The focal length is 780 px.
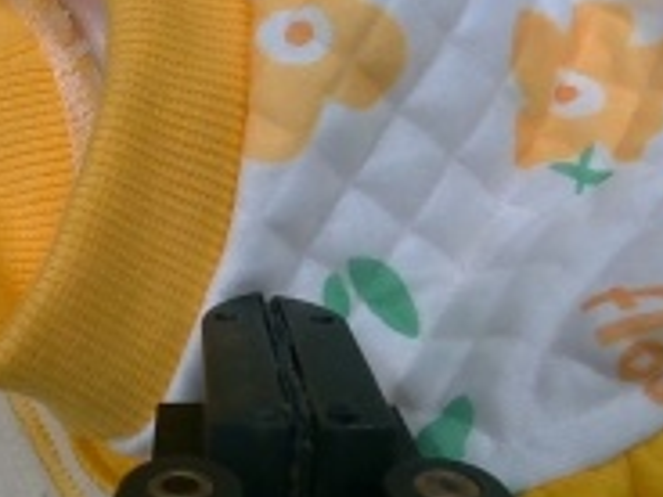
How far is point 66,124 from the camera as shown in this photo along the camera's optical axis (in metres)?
0.103

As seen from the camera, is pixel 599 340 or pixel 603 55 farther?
pixel 603 55

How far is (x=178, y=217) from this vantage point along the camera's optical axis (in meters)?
0.093

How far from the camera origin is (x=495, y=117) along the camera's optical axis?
11.4cm

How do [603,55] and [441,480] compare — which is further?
[603,55]

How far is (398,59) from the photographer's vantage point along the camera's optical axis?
0.104m

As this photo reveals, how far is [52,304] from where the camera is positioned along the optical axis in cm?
8.3

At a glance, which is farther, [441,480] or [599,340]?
[599,340]

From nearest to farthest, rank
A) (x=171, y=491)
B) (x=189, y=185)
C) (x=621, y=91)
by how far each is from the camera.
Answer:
(x=171, y=491) → (x=189, y=185) → (x=621, y=91)

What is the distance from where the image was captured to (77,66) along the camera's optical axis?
109 millimetres

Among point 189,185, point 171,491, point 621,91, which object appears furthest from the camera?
point 621,91

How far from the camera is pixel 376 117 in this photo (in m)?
0.103

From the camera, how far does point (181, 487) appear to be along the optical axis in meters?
0.069

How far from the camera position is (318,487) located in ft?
0.246

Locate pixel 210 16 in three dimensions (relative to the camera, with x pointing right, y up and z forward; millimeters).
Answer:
(-15, 29, 99)

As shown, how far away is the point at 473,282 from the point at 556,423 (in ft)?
0.064

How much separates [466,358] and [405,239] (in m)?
0.017

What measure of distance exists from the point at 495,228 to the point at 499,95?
0.76 inches

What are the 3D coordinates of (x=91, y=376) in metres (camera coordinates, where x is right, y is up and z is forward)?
(-0.028, -0.015, 0.087)

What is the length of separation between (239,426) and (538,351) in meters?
0.042

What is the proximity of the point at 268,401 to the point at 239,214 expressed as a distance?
28mm

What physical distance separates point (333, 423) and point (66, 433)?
5.0 cm

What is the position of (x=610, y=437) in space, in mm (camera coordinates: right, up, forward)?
(33, -23, 98)
